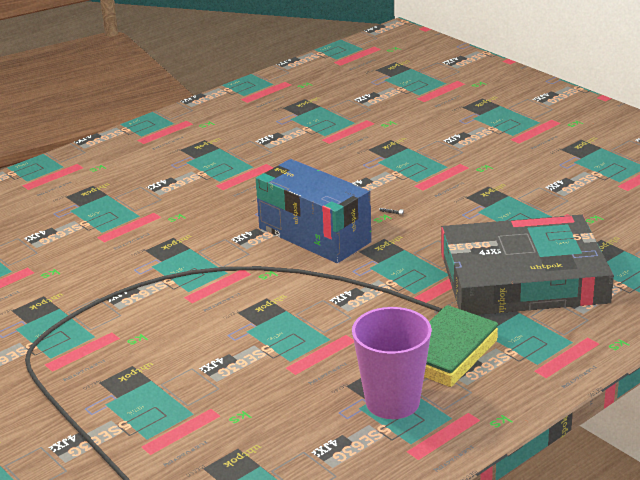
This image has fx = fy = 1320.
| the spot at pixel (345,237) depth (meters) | 1.62 |
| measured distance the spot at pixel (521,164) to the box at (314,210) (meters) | 0.36 |
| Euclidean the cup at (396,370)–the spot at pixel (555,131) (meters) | 0.70 |
